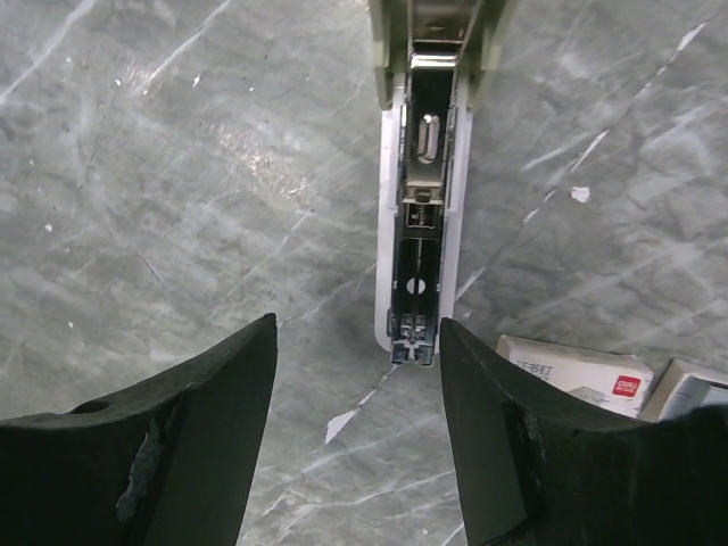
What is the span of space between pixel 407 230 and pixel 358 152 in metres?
0.041

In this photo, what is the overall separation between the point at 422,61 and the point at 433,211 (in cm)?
4.3

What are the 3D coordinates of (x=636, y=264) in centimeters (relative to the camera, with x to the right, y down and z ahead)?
(9.9, -0.2, 16.6)

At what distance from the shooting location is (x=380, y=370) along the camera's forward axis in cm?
19.1

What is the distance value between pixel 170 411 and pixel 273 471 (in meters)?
0.160

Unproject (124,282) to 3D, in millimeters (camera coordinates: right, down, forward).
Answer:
(-105, 5, 188)

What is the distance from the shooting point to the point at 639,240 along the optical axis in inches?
6.43

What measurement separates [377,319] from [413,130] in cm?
8.2

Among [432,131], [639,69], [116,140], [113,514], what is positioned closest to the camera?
[113,514]

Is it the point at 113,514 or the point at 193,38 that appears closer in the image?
the point at 113,514

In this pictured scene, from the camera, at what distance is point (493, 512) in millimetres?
81

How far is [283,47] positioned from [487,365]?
124mm

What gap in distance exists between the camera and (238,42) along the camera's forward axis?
0.152 metres

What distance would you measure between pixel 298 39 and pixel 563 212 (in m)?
0.111

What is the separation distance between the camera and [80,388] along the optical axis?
209 millimetres

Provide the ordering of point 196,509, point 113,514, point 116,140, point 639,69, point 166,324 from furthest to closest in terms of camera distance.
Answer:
point 166,324
point 116,140
point 639,69
point 196,509
point 113,514

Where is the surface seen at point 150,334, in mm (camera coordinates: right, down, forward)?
(-97, 28, 195)

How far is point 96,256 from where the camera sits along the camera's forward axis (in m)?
0.185

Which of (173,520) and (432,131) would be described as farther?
(432,131)

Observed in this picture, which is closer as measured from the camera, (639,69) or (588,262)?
(639,69)

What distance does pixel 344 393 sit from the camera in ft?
0.646

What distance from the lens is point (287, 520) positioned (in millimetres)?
226

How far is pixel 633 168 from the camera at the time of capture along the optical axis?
155mm
